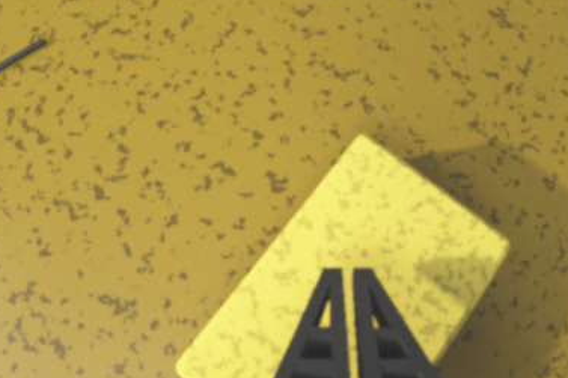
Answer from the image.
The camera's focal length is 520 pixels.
> my fingertips and the spot at (229,166), less than 3 centimetres apart?
no
> In which lateral direction, left or right, does the spot at (537,259) sit relative to the gripper? Reply in plain English.
For the spot at (537,259), it's right.
> How far away from the fingertips is the sponge seen at (348,231)? Reply in plain English.
2.1 centimetres.
> Tell me whether the jaws would still fall short of the spot at (537,259) once pushed 2 centimetres along their axis.
yes
